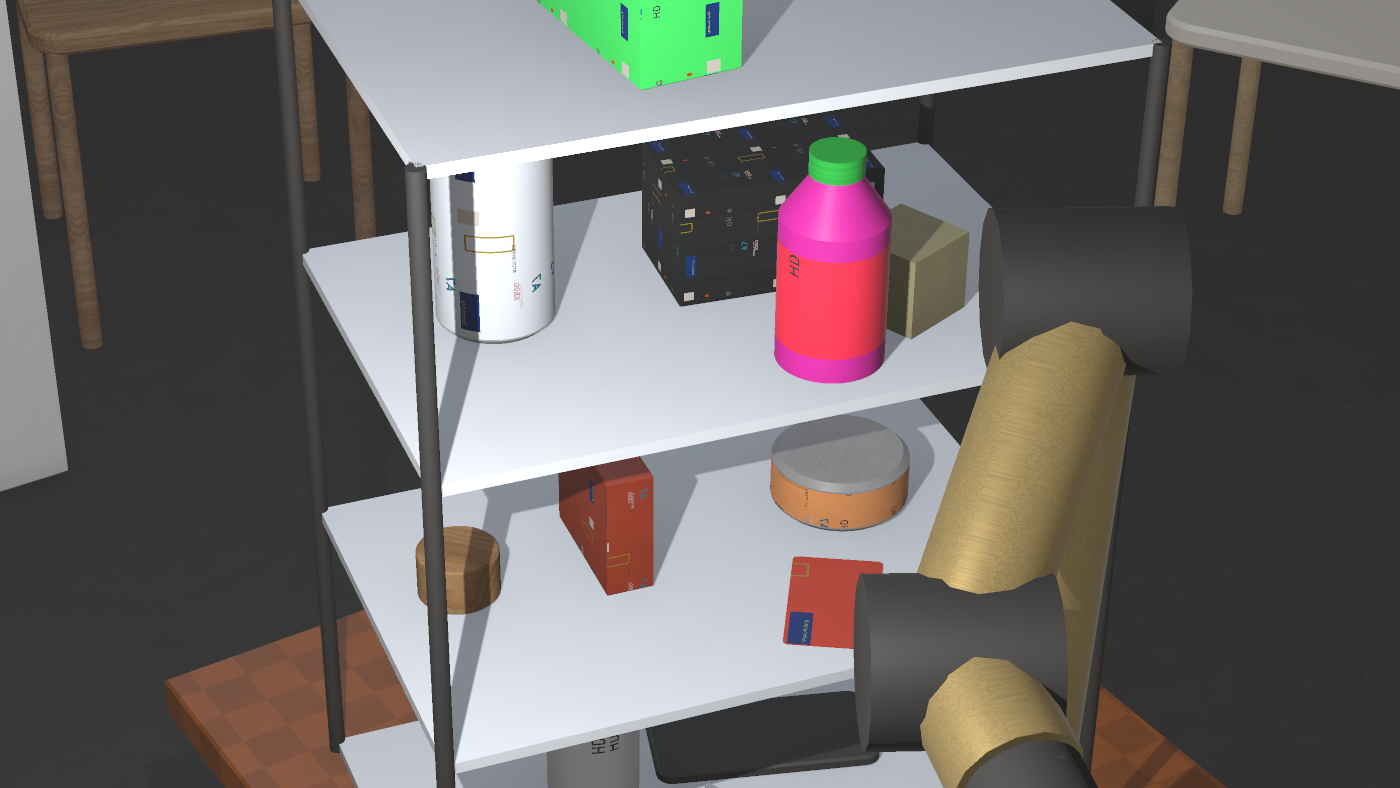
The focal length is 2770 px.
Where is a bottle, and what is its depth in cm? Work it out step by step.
Location: (832, 269)
Edges: (827, 382), (838, 137)
Size in pixels = √((838 - 827)² + (382 - 137)²) = 245 px
Physical size ≈ 13.2 cm
Distance = focal length × physical size / size in pixels = 2770 × 13.2 / 245 = 149.2 cm
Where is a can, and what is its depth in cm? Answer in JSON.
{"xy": [494, 251], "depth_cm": 147.7}
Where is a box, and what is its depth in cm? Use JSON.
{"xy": [612, 521], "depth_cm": 159.5}
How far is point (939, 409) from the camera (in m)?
3.597
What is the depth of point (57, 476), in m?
3.443
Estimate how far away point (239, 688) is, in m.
1.847
